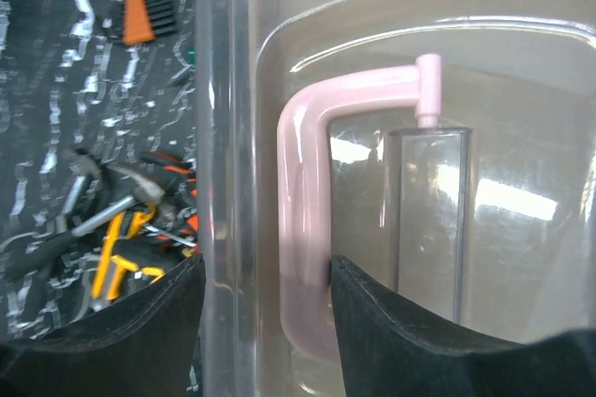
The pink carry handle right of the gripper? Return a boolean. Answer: true
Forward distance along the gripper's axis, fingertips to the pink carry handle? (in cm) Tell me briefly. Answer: That'd be 3.0 cm.
